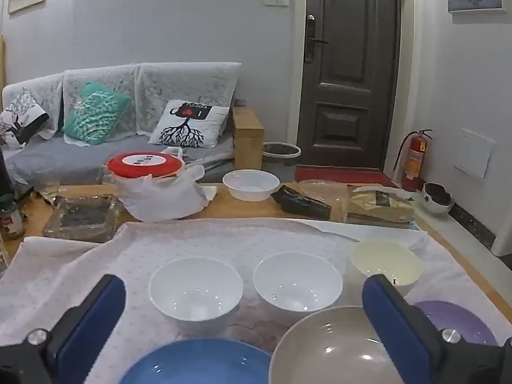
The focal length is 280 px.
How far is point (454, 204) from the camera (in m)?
1.556
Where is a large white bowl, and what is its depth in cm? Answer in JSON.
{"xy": [196, 292], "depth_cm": 38.0}
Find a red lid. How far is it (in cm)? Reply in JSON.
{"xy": [137, 164], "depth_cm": 55.9}
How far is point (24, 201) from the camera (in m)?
0.585
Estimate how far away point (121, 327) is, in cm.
31.9
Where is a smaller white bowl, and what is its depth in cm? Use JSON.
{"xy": [262, 181], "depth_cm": 74.5}
